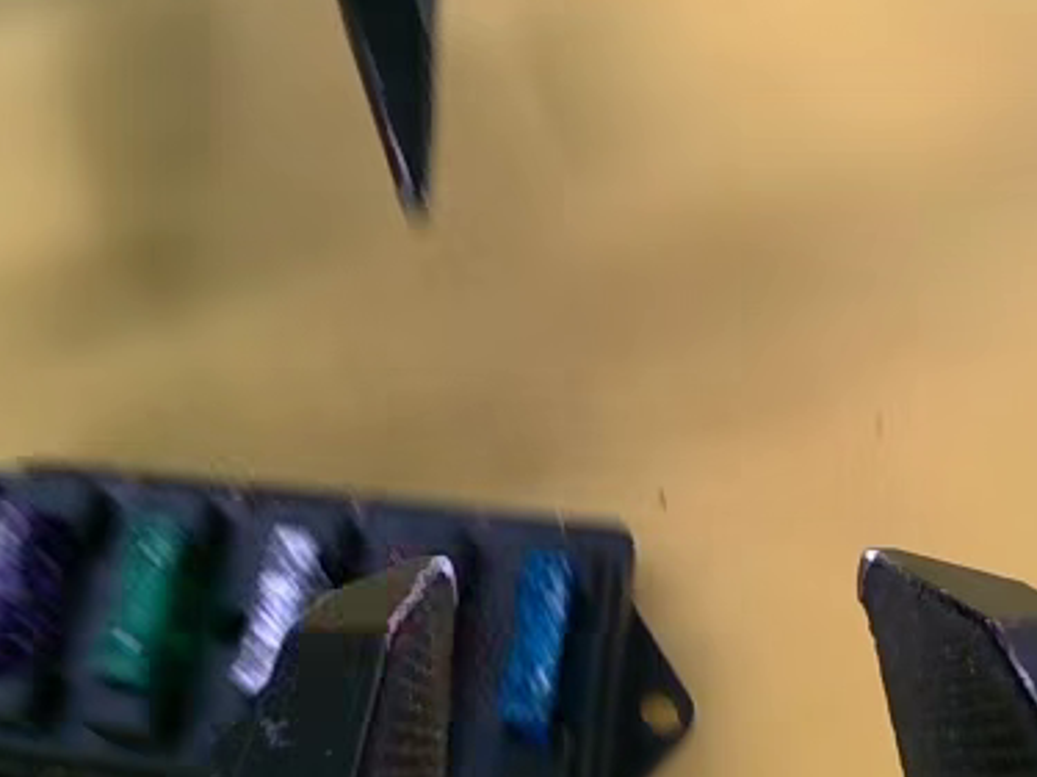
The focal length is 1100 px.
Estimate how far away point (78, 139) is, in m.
0.192
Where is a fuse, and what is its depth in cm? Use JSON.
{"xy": [548, 582], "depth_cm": 13.0}
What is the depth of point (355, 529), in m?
0.137
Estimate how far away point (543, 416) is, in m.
0.171
